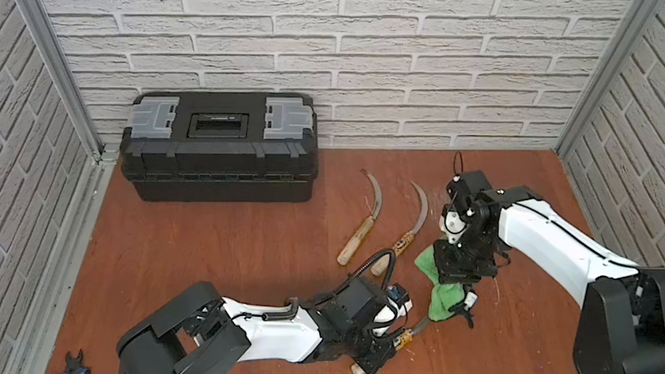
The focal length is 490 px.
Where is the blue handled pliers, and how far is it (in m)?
(72, 366), 0.872 m
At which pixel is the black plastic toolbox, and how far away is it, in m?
(176, 147), 0.997 m
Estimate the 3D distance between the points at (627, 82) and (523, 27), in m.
0.25
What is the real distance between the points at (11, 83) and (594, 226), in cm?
128.0
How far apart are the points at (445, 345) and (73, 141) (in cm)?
95.0
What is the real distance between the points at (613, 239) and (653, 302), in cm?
62.4
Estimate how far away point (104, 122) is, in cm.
120.6
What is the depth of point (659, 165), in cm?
93.5
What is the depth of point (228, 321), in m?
0.53
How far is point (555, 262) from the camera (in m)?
0.58
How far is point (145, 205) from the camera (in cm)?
111.9
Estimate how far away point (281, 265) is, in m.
1.02
